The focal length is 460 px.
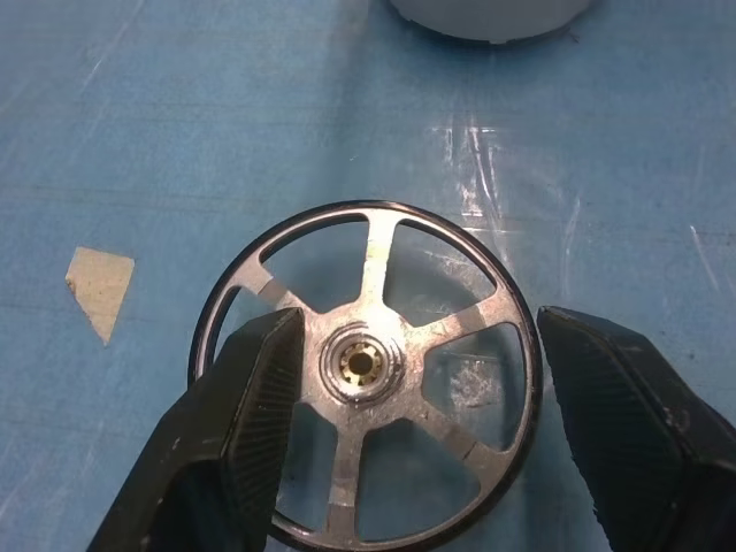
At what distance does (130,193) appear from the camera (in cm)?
16.9

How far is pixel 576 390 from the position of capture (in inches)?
3.38

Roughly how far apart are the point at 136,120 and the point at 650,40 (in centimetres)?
20.2

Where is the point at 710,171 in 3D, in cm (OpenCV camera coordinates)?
(11.5, -3.7, 15.0)

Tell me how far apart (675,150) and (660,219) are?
0.028 metres

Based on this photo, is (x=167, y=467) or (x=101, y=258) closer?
(x=167, y=467)

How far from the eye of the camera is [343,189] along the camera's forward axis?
6.26 inches

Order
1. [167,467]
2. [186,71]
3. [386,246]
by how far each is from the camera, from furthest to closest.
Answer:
1. [186,71]
2. [386,246]
3. [167,467]

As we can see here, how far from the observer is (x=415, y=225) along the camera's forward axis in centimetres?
11.4

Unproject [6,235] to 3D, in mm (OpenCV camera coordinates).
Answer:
(-140, -17, 172)

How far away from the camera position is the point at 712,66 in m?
0.162

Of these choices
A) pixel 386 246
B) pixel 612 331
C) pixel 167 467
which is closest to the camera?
pixel 167 467

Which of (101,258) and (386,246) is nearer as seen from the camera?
(386,246)

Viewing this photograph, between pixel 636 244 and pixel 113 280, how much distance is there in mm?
178

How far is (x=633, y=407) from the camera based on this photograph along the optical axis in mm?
68

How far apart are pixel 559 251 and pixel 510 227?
0.017 metres

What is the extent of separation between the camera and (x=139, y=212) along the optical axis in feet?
0.544

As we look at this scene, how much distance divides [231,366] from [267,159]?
110mm

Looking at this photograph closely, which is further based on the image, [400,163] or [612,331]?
[400,163]

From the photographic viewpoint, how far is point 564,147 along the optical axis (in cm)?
15.8

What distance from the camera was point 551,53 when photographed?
6.62 inches

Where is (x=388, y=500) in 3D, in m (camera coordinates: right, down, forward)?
(0.005, 0.059, 0.120)
